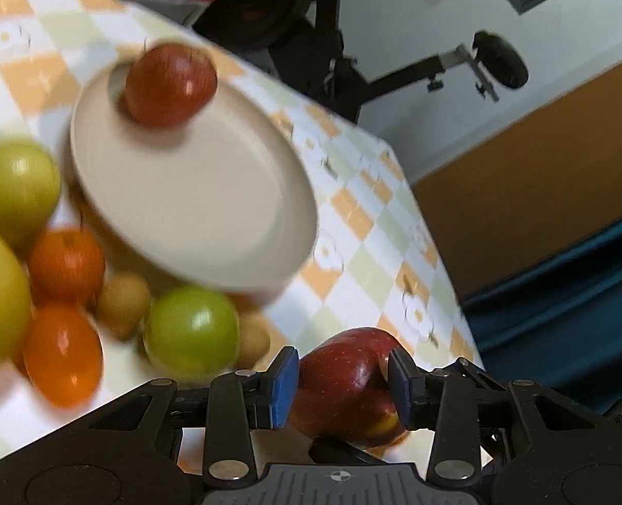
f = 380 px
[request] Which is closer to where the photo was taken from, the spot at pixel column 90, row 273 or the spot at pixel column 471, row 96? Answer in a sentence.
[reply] Looking at the spot at pixel column 90, row 273 and the spot at pixel column 471, row 96, the camera sits closer to the spot at pixel column 90, row 273.
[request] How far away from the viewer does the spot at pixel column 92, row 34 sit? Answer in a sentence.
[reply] The estimated depth of the spot at pixel column 92, row 34 from the camera is 23.6 centimetres.
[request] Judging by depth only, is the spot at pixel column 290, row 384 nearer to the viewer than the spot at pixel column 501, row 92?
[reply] yes
